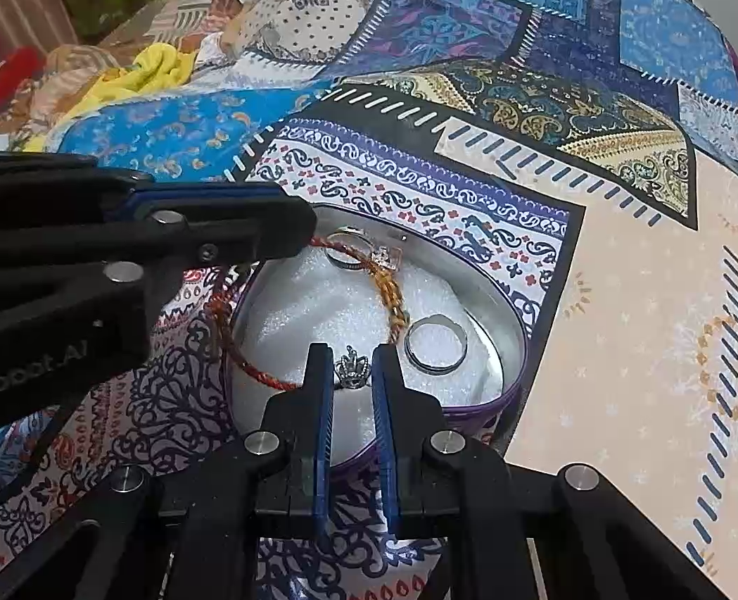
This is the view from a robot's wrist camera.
Which of the spot at pixel x=508, y=418 or the spot at pixel x=269, y=372 is the shorter distance from the camera? Answer in a sentence.
Comparing how far the spot at pixel x=508, y=418 and the spot at pixel x=269, y=372 are from the camera, the nearer is the spot at pixel x=269, y=372.

The spot at pixel x=572, y=99 — depth? Answer in a sentence.
The range from the camera to the spot at pixel x=572, y=99 is 23.8 centimetres.

Does the spot at pixel x=220, y=8 fall at a range of less than 58 centimetres from the camera? (Y/N)
N

How far apart, point to point, are the spot at pixel x=474, y=138 and the spot at pixel x=572, y=99? Answer in a sentence.
The estimated distance from the spot at pixel x=572, y=99 to the spot at pixel x=474, y=138 is 8.6 centimetres.

What is the depth value of the spot at pixel x=474, y=138? Answer in a sentence.
The spot at pixel x=474, y=138 has a depth from the camera of 22.2 centimetres.

depth of the spot at pixel x=100, y=56
Answer in a sentence.
The z-distance from the camera to the spot at pixel x=100, y=56 is 76.1 centimetres.

